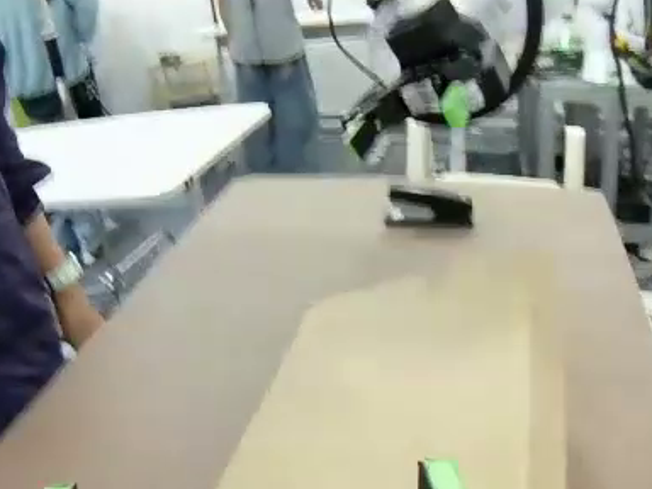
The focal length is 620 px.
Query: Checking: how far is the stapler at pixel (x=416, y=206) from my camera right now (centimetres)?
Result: 79.9
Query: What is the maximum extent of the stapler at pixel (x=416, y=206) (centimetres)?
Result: 11.4
